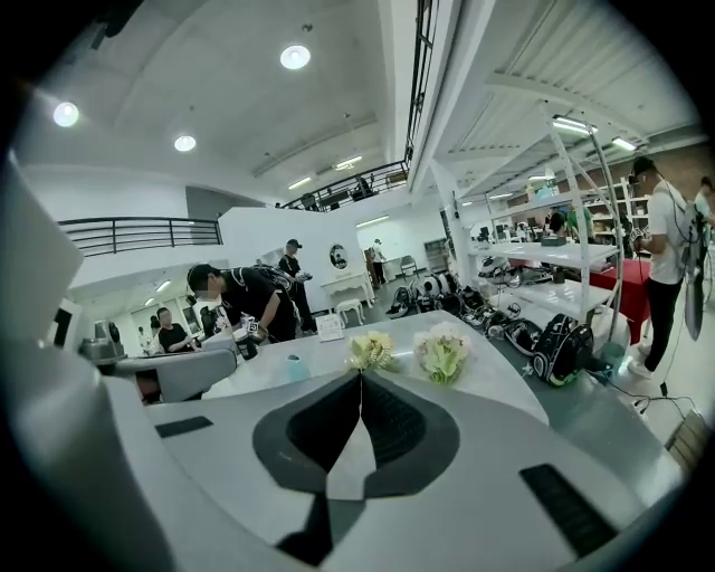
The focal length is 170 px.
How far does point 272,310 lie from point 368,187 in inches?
207.18

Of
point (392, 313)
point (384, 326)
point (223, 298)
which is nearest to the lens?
point (384, 326)

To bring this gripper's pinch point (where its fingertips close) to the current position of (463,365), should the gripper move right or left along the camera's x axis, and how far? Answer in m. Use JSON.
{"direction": "right", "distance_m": 0.262}

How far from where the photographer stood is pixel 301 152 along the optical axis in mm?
5441

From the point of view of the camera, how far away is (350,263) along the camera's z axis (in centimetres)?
380.2

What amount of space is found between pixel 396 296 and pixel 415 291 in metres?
0.357

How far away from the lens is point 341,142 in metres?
5.563

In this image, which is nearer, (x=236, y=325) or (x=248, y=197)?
(x=236, y=325)

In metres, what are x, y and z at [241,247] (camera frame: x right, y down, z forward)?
(-3.303, -1.130, 4.003)

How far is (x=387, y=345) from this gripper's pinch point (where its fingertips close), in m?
0.342

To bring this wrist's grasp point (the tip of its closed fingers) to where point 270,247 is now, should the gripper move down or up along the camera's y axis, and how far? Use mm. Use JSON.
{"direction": "up", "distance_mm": 1080}

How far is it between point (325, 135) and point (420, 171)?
15.136 ft

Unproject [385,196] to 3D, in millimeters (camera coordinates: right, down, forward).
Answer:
(726, -2821, 4746)

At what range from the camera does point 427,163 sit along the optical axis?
255.4 centimetres

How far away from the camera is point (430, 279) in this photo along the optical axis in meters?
2.915

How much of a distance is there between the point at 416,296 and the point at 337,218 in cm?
249.7

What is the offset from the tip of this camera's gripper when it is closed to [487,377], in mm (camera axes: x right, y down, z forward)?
(288, 146, 195)

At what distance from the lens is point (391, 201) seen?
15.637ft

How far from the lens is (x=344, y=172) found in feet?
23.438

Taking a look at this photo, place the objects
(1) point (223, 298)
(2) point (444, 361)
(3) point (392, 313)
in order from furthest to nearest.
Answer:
(3) point (392, 313) > (1) point (223, 298) > (2) point (444, 361)

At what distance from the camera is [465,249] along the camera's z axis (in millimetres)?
2416

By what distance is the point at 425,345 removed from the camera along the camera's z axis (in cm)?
40.2

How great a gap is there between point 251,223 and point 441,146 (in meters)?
4.570

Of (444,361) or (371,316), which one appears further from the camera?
(371,316)

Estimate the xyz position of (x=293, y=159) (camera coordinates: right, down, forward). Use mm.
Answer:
(-2856, -5369, 5712)

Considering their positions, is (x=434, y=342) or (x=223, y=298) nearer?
(x=434, y=342)

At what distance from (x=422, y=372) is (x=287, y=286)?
134.2 cm
